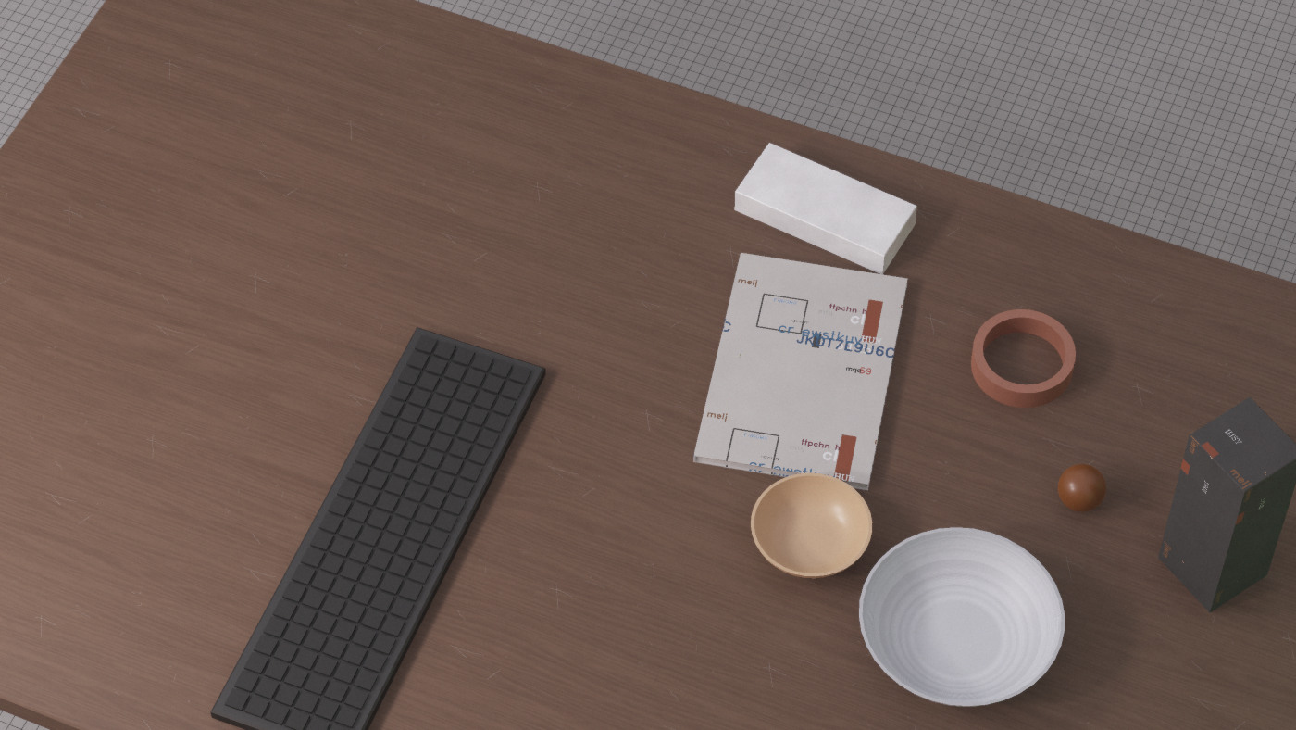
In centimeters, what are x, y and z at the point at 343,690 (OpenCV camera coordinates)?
(-26.1, 27.9, 252.6)

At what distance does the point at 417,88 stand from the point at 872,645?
78.0 cm

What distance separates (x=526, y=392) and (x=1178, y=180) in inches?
54.56

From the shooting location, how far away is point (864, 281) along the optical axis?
2.78 metres

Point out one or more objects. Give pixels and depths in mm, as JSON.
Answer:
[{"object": "ball", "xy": [1081, 487], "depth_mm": 2609}, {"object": "box", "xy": [826, 207], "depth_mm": 2803}]

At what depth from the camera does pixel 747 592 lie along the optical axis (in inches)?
102.24

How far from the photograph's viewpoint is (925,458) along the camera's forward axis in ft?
8.78

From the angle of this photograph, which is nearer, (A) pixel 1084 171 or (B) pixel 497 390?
(B) pixel 497 390

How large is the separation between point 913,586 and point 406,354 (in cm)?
52.1

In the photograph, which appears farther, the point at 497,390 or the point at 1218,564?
the point at 497,390

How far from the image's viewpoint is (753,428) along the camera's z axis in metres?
2.68

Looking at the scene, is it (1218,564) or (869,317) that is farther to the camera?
(869,317)

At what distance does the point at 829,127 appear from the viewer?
152.10 inches

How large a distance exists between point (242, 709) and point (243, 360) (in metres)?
0.38

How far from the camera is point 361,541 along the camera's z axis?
2611 millimetres

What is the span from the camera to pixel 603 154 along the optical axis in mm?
2882

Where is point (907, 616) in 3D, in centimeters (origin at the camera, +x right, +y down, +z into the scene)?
(22.7, 22.0, 257.5)

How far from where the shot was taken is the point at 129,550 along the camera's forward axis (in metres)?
2.63
